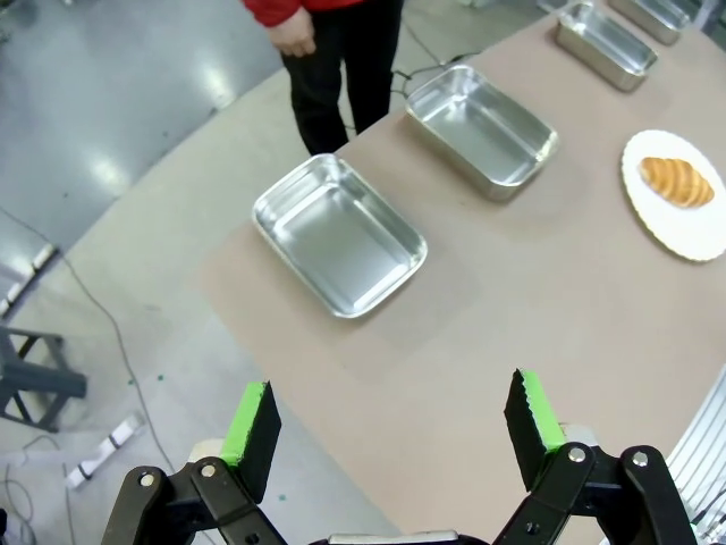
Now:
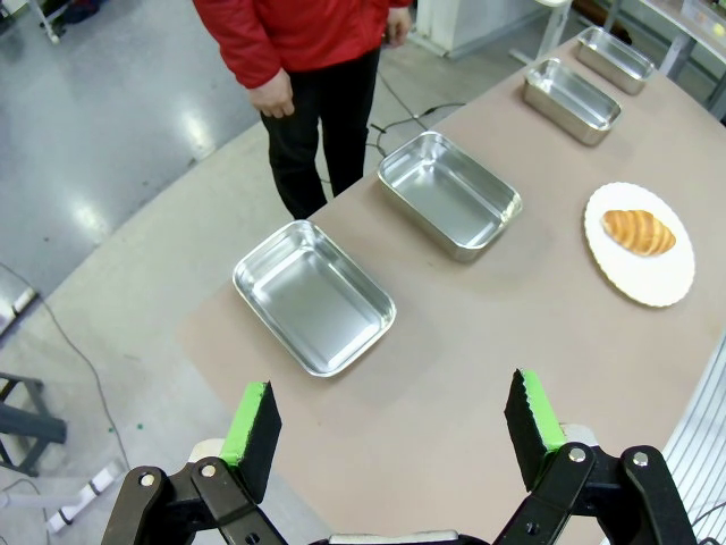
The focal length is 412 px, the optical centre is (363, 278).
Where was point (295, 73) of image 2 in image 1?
[316, 12]
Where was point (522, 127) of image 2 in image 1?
[556, 68]
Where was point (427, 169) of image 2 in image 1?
[458, 105]
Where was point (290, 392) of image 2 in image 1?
[315, 333]
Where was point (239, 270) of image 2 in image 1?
[260, 206]
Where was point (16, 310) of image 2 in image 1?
[35, 267]
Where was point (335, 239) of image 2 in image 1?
[362, 173]
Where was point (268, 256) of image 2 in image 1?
[290, 191]
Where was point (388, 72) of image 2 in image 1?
[412, 20]
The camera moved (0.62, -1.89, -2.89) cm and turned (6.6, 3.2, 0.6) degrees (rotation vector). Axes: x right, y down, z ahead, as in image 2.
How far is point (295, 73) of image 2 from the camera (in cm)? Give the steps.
Match in image 1: (316, 12)
Lens distortion: too large to triangulate
Estimated depth ≈ 81.9 cm
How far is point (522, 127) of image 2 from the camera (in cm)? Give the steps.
Match in image 1: (556, 68)
Lens distortion: too large to triangulate
Estimated depth ≈ 66.0 cm
